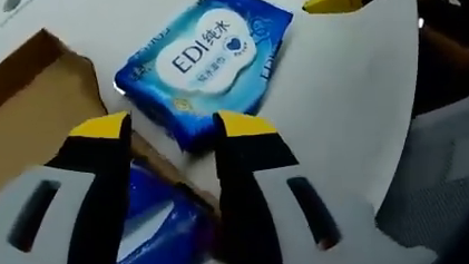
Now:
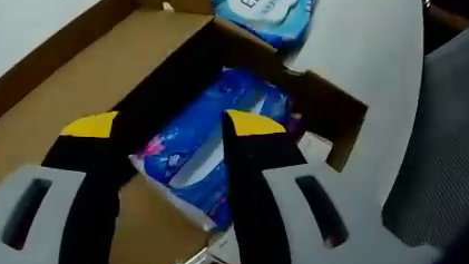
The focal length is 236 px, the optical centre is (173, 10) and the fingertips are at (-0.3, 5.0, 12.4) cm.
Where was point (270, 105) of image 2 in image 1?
[176, 221]
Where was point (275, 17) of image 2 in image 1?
[216, 86]
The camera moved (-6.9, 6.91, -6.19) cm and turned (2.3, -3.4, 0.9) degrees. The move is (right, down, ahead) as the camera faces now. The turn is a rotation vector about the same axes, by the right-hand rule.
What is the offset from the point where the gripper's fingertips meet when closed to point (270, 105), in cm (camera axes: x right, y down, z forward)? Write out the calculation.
Match in image 1: (176, 221)
Lens distortion: too large to triangulate
Depth by eye ~ 16.8 cm
Right of the camera ~ 7.8 cm
Down from the camera ~ 7.7 cm
Offset = (right, down, depth) - fingertips = (7.8, 7.7, 16.8) - (-0.3, 5.0, 12.4) = (8.1, 2.7, 4.4) cm
Between the fingers? no
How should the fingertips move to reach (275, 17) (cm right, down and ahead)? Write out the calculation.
Match in image 1: (216, 86)
Lens distortion: small
Without the rotation = (216, 86) rotated by (-2.3, 3.4, -0.9) degrees = (233, 97)
Parallax in y = 97 - 17 = 80 px
Pixels from centre = 97 - 10 = 87 px
Depth = (focal length * move down - pixels from centre * move ahead) / parallax = (236 * 6.91 - 87 * (-6.19)) / 80 = (1630.76 - (-538.53)) / 80 = 2169.29 / 80 = 27.1 cm
Right of the camera ~ 12.5 cm
Down from the camera ~ 0.8 cm
Offset = (right, down, depth) - fingertips = (12.5, 0.8, 27.1) - (-0.3, 5.0, 12.4) = (12.8, -4.2, 14.7) cm
Between the fingers? no
